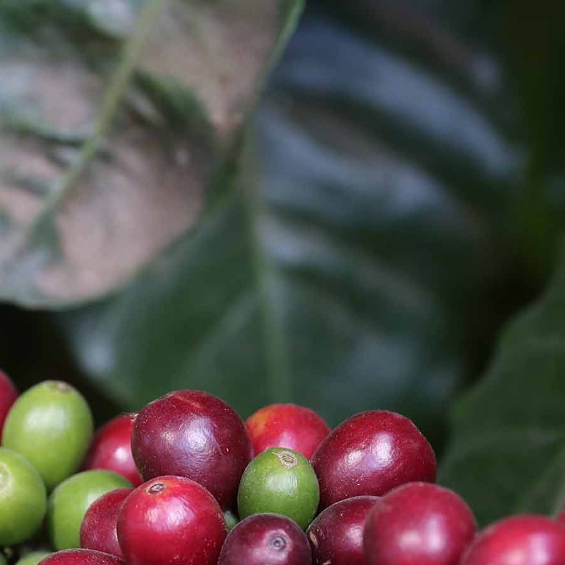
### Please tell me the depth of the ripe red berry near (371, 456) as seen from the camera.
27 centimeters.

